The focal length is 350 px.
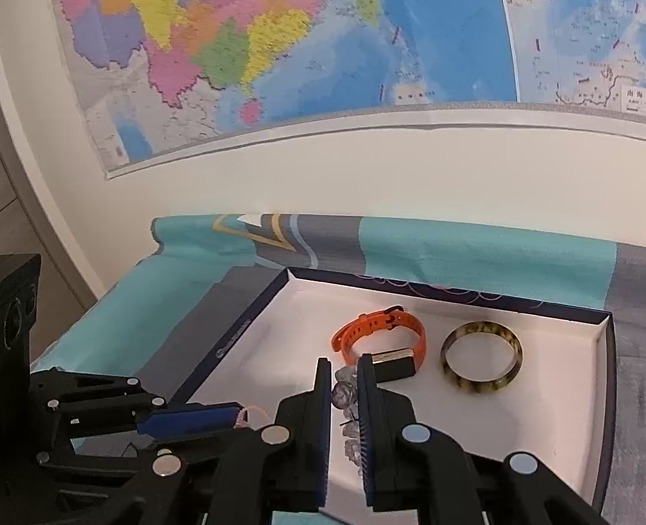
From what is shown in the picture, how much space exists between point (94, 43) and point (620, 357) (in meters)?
0.821

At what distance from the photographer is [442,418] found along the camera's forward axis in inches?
7.96

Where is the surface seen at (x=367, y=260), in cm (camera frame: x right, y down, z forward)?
(4.7, -0.2, 37.1)

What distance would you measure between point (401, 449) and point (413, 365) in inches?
6.55

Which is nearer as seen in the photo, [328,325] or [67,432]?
[67,432]

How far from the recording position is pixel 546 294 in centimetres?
27.1

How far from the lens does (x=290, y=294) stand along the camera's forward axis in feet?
1.147

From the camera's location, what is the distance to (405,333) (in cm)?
27.2

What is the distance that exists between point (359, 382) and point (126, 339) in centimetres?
38.6

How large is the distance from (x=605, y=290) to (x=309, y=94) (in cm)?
33.5

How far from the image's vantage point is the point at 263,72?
0.324 metres

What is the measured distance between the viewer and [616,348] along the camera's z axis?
0.535 ft

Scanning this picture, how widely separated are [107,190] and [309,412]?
834mm

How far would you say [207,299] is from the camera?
0.397 m

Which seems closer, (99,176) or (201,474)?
(201,474)

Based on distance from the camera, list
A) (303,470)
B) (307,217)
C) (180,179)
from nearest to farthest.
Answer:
(303,470) → (307,217) → (180,179)

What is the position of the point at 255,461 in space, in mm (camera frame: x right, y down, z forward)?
(-15, 44, 67)

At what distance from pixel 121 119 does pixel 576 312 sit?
69.2cm

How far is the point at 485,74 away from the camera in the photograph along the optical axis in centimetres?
22.2

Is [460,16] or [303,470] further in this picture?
[460,16]

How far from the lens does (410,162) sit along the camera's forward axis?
306 millimetres

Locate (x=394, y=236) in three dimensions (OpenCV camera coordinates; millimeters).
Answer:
(71, -26, 339)

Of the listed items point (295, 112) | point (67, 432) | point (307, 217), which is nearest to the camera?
point (67, 432)
